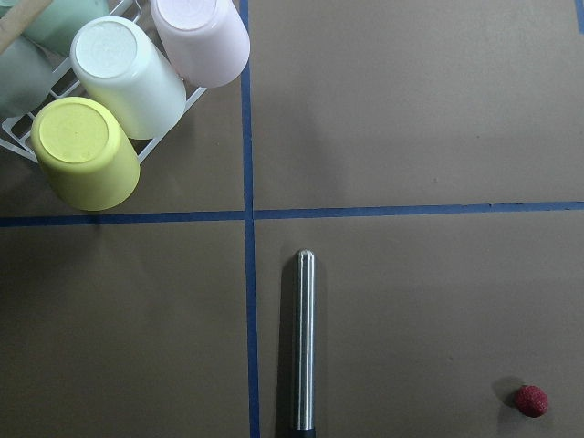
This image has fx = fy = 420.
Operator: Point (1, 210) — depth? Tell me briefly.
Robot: The distance from the camera to point (1, 210) is 0.435 m.
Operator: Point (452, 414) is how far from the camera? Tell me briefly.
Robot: Point (452, 414) has a depth from the camera of 0.437 m.
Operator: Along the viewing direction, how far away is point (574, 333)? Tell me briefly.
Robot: The distance between the lens and point (574, 333) is 0.454 m.
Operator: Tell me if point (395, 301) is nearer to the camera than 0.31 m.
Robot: no
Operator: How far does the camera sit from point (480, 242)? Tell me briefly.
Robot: Along the camera's viewing axis, point (480, 242) is 0.461 m out.
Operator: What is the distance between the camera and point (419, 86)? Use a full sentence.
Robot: The distance from the camera to point (419, 86) comes out to 0.479 m.
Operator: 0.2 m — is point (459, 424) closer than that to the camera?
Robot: no
